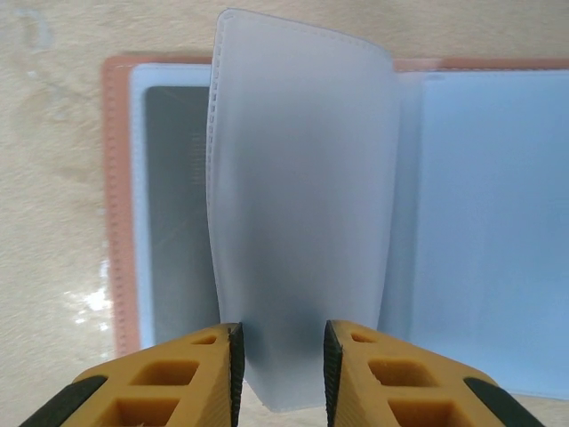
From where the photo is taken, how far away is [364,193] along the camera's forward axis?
9.9 centimetres

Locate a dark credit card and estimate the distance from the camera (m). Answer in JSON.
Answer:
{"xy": [173, 196], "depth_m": 0.109}

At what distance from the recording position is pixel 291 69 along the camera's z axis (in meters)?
0.092

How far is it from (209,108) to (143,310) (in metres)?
0.072

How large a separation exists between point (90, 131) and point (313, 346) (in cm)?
9.7

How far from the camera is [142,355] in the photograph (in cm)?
7.2

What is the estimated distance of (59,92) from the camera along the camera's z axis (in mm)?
111

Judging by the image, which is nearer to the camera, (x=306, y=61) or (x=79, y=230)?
(x=306, y=61)

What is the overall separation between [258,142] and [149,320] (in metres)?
0.073

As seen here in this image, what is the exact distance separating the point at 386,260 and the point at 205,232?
5.7cm

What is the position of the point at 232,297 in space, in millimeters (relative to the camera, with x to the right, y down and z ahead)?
(-14, 25, 101)

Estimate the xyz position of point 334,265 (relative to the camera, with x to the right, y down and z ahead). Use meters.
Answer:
(0.015, 0.015, 0.099)

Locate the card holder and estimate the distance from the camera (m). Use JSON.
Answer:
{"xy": [115, 222], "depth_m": 0.116}

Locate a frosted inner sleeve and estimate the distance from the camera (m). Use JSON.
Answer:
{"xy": [302, 178], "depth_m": 0.094}

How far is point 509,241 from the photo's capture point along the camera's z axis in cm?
11.2

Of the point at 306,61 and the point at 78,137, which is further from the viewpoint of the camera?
the point at 78,137

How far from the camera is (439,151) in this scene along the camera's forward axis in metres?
0.109

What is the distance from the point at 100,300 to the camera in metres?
0.120

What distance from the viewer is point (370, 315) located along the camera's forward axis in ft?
0.350

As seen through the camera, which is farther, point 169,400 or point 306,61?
point 306,61
